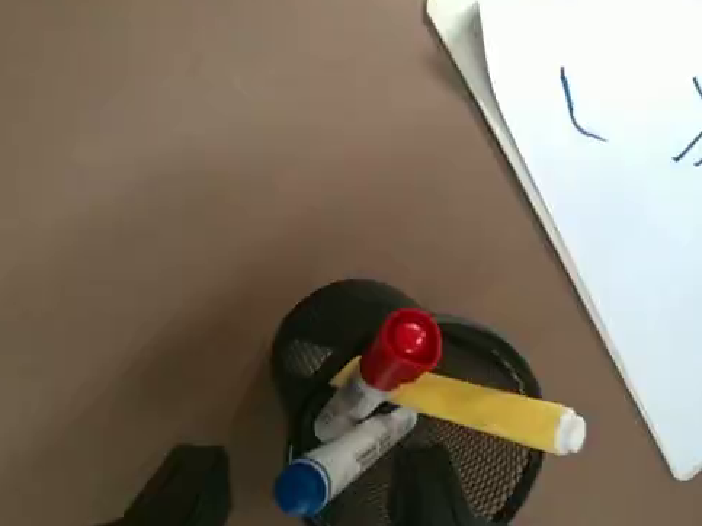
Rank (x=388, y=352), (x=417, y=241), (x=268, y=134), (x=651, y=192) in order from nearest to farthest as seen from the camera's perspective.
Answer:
(x=388, y=352) < (x=268, y=134) < (x=417, y=241) < (x=651, y=192)

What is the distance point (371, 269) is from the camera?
10.58 inches

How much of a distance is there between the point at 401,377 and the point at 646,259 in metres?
0.211

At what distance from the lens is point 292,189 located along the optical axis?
10.06 inches

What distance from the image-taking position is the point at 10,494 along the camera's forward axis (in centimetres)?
24.3

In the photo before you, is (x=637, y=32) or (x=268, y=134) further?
(x=637, y=32)

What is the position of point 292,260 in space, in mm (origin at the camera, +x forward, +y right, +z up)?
(259, -27, 1)

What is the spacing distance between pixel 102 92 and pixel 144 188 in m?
0.041

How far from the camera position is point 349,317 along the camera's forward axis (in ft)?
0.794

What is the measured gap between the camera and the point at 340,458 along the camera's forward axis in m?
0.169

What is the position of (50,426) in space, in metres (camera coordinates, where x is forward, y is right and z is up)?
(0.243, -0.133, -0.072)

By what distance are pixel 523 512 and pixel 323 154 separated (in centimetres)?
22.4

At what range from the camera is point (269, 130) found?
250 millimetres

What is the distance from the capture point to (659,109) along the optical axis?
290 mm

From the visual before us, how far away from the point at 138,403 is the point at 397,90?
0.606 feet

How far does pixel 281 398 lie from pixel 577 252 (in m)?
0.168

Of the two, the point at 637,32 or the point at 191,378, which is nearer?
the point at 191,378

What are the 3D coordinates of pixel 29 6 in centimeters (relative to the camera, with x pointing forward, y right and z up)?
(22.3, -12.6, 10.0)

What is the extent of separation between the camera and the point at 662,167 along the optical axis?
29.5 centimetres

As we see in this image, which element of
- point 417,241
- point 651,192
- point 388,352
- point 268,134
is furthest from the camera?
point 651,192

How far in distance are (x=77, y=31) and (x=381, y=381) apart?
0.611 feet

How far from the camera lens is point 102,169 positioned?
0.236m

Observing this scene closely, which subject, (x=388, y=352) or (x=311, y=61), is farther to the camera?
(x=311, y=61)
